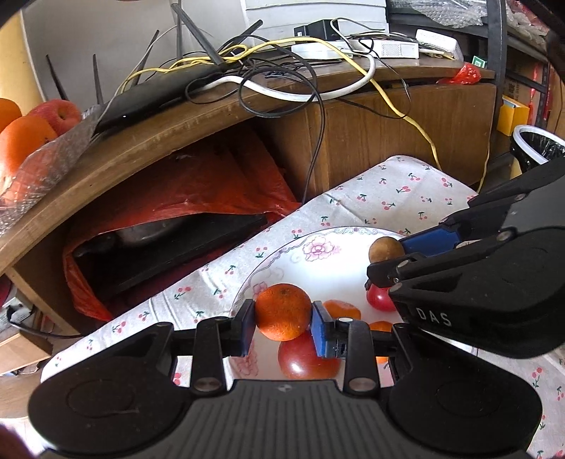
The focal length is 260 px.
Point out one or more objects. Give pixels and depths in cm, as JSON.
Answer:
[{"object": "white flowered plate", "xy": [318, 247], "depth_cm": 22.5}, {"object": "orange tangerine", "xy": [283, 311], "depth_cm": 13.1}, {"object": "red tomato", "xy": [307, 358], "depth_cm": 13.8}, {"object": "brown fruit", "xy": [386, 249], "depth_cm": 16.2}]

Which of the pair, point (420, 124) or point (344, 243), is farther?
point (420, 124)

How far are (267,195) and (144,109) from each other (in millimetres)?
213

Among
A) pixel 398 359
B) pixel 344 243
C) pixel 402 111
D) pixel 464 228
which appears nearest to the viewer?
pixel 398 359

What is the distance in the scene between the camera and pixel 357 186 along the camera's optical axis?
29.5cm

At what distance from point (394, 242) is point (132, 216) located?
0.907ft

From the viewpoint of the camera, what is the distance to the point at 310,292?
0.215m

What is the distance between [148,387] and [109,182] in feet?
0.636

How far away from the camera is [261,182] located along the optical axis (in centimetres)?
39.3

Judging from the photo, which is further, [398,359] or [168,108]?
[168,108]

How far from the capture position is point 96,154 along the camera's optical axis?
0.204 m

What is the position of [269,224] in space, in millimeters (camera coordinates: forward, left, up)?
(362, 20, 28)

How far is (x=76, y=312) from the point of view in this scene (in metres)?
0.265

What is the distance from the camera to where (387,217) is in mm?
265

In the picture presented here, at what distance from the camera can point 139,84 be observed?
32.1 centimetres

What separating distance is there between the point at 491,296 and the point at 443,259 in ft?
0.133

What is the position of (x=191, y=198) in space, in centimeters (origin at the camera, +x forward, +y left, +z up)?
(28.3, 10.5, 5.2)

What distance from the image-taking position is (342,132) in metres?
0.282
